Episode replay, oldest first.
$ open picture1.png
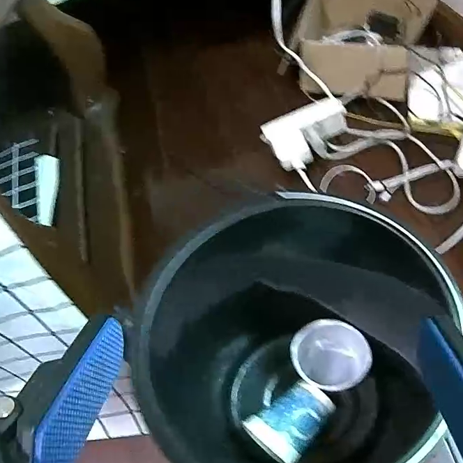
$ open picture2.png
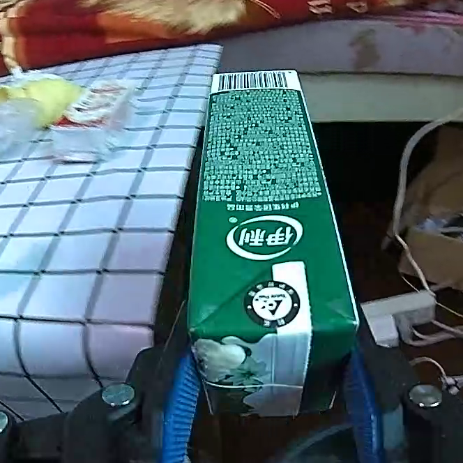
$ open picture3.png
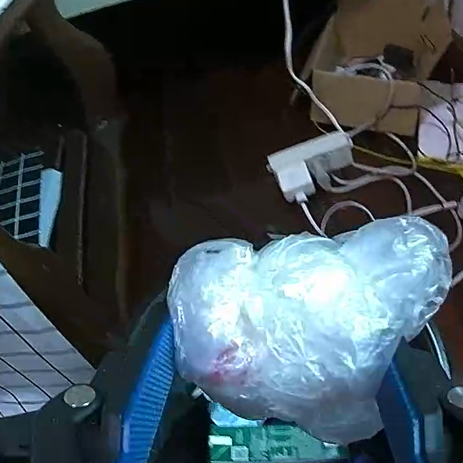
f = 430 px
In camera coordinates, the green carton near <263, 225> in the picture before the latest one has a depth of 4.3 in.
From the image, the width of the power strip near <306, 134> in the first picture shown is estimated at 3.1 in.
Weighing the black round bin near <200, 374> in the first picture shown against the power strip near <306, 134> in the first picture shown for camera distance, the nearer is the black round bin.
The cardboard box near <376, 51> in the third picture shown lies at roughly 35.4 in from the camera.
